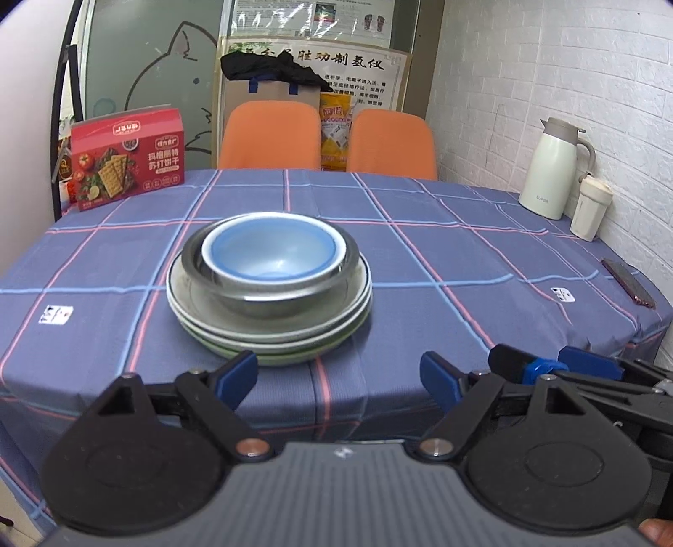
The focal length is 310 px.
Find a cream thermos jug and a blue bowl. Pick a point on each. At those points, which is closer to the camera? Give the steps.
Cream thermos jug: pixel (550, 177), depth ≈ 63.1 cm
Blue bowl: pixel (258, 249), depth ≈ 28.0 cm
Compare the depths: 28.0 < 63.1
Closer to the camera: blue bowl
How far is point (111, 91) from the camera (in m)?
1.08
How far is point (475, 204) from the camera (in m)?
0.64
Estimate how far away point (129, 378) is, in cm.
8.1
